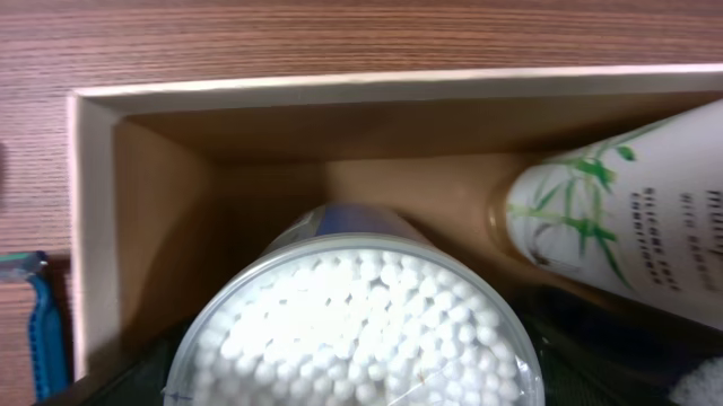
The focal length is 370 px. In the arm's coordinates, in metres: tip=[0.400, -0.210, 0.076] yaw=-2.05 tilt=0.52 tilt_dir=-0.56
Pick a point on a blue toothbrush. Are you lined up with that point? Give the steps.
Blue toothbrush: at (20, 265)
Spot straight below the gripper: (359, 333)
Error right in the picture ≈ -0.137 m
Error up in the picture ≈ 0.010 m
Picture right, in the arm's axes = (cos(yaw), sin(yaw)) = (cos(-2.05), sin(-2.05)) = (-0.461, -0.887)
Picture up, in the arm's axes = (-sin(yaw), cos(yaw)) = (0.887, -0.461)
Move = error right * picture right + error up * picture up = -0.137 * (-0.461, -0.887) + 0.010 * (0.887, -0.461) = (0.072, 0.117) m
New position = tip + move = (0.400, -0.210) + (0.072, 0.117) = (0.472, -0.093) m
Length of the move = sqrt(0.072^2 + 0.117^2) = 0.137 m
Lined up (within 0.02 m)? 0.137 >= 0.02, so no
